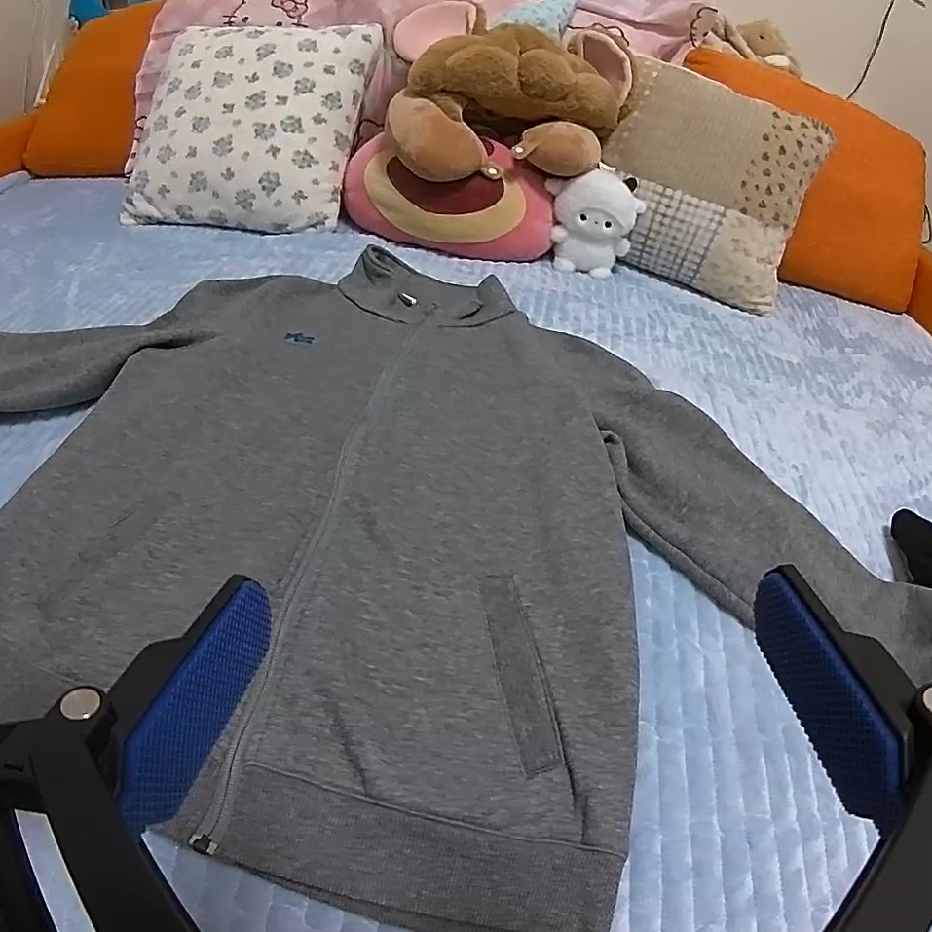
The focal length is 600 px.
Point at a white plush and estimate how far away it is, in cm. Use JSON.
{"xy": [599, 209], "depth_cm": 86.9}
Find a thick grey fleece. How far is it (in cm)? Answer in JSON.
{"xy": [430, 473], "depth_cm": 48.2}
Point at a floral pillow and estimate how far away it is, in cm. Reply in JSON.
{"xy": [252, 121], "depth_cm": 80.0}
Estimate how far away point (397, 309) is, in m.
0.677
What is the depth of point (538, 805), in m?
0.281
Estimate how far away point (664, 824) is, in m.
0.286
